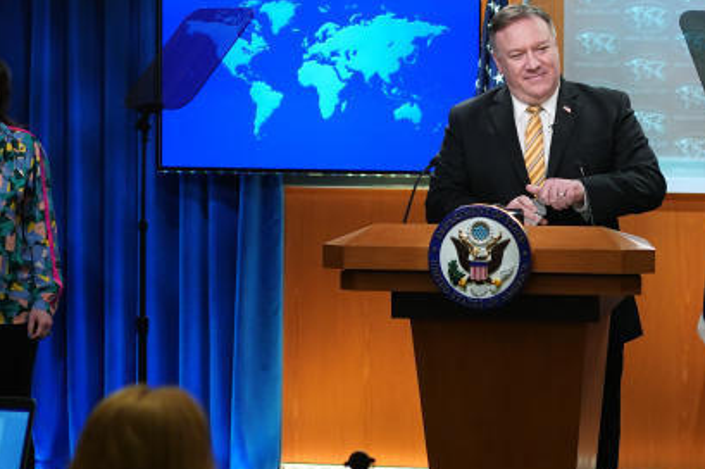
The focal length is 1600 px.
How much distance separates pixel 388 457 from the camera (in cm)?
689

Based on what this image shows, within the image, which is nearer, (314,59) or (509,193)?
(509,193)

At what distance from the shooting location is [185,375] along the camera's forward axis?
277 inches

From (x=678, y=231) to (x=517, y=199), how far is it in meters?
2.15

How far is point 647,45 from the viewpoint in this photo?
6.50m

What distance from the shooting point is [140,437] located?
2160mm

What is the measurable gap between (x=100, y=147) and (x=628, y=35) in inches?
93.1

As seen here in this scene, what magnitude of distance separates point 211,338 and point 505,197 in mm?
2522

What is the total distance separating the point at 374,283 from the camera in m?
4.19

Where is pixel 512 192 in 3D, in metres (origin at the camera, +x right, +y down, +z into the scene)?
(0.48, -0.13, 4.81)

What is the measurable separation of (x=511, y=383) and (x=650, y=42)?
9.10 ft

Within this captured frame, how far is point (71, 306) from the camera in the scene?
7.21 meters

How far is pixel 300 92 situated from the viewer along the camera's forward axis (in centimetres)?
672

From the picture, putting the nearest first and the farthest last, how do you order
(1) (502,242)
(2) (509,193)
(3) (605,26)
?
(1) (502,242) < (2) (509,193) < (3) (605,26)

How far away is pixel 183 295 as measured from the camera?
7.02 meters

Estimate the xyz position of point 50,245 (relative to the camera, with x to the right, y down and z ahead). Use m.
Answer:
(-1.06, 0.04, 5.85)

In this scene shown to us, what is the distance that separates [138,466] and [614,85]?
4.66m

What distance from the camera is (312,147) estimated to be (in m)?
6.71

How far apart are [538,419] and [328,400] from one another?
291 cm

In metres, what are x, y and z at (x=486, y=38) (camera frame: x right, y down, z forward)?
(0.52, -0.76, 6.20)

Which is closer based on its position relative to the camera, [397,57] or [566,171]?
[566,171]

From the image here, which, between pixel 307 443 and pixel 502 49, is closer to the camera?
pixel 502 49

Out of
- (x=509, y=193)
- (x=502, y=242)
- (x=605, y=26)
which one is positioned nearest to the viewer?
(x=502, y=242)
